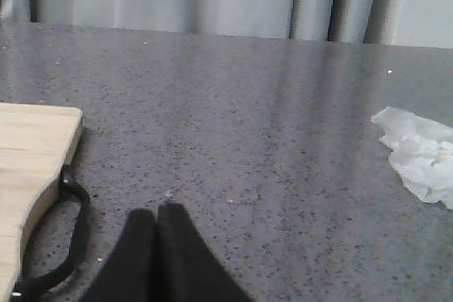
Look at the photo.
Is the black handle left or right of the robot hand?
Left.
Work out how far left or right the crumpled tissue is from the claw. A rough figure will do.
Right 7 inches.
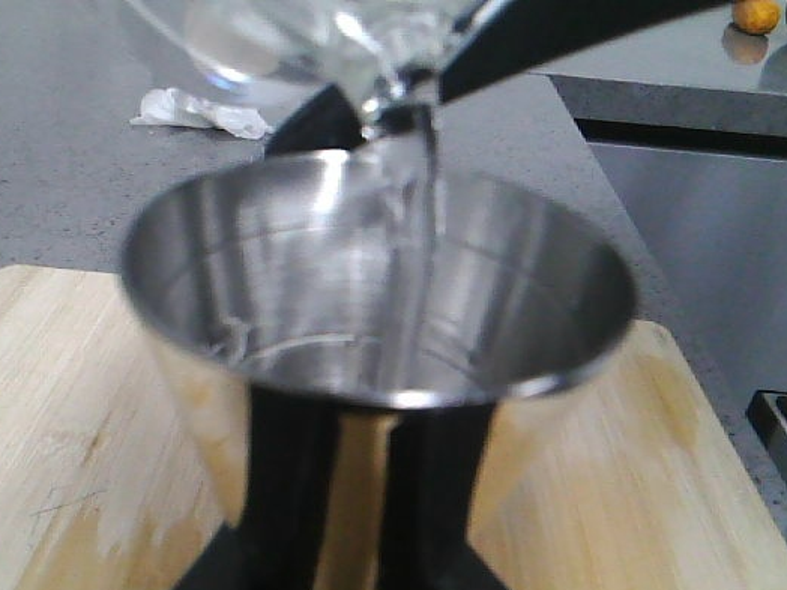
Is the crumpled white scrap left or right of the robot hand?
Left.
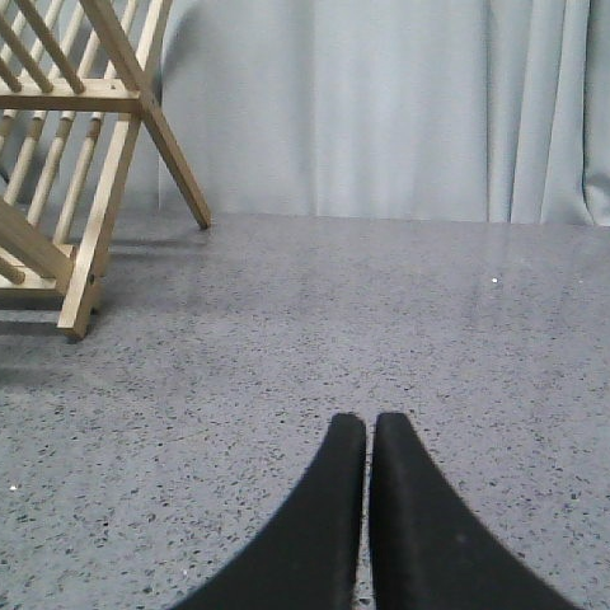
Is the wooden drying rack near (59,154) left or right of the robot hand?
Left.
